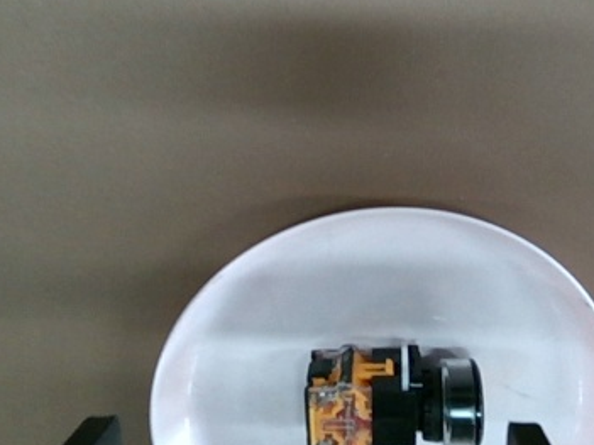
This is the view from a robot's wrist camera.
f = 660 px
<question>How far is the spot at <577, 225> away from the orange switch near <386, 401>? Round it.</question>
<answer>10 cm</answer>
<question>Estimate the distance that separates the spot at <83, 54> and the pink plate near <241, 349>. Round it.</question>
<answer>12 cm</answer>
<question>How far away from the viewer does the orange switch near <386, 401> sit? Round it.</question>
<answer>24 cm</answer>
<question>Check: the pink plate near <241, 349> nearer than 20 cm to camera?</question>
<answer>no</answer>
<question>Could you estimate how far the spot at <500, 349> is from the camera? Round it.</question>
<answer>26 cm</answer>
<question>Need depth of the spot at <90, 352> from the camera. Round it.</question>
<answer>27 cm</answer>
